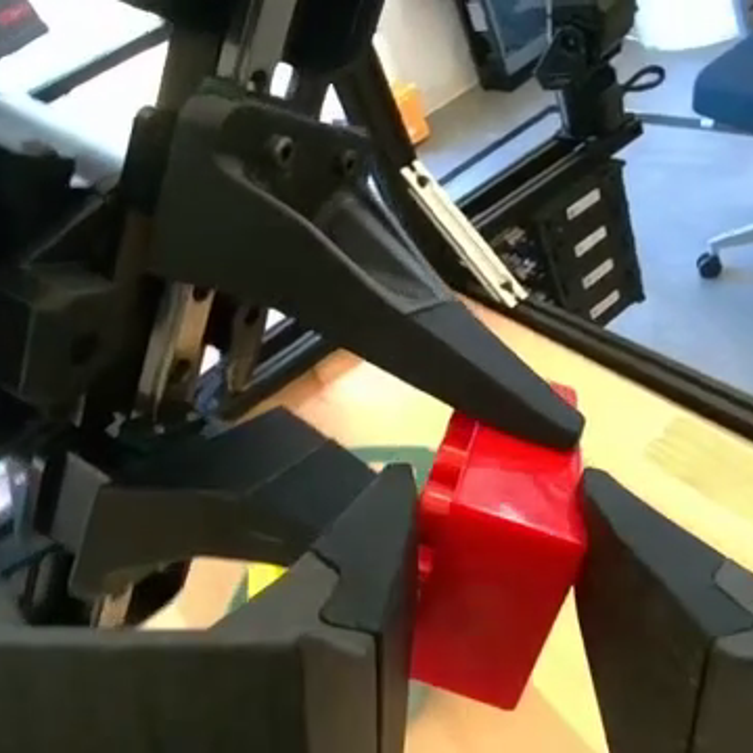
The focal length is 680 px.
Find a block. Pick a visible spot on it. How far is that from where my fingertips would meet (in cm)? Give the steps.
Where the fingertips would meet: at (502, 501), depth ≈ 11.0 cm
Block: at (494, 555), depth ≈ 9.4 cm
Ahead = object depth - fingertip depth = 9.4 - 11.0 = -1.6 cm
Right of the fingertips ≈ -0.2 cm
Down from the fingertips ≈ 0.5 cm
Straight-line distance = sqrt(ahead^2 + right^2 + down^2) = sqrt((-1.6)^2 + (-0.2)^2 + 0.5^2) = 1.7 cm
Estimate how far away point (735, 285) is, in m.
1.75
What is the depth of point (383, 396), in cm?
54.4
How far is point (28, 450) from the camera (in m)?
0.13
